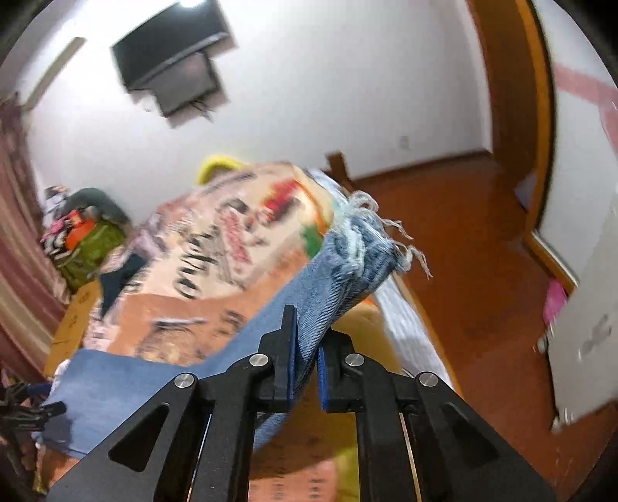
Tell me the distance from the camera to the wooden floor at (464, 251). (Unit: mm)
946 millimeters
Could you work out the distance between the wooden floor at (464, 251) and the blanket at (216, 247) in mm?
1051 millimeters
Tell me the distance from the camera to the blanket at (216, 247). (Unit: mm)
549 millimeters
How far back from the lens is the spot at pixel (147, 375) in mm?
259 millimeters
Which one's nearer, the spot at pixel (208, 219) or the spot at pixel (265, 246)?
the spot at pixel (265, 246)
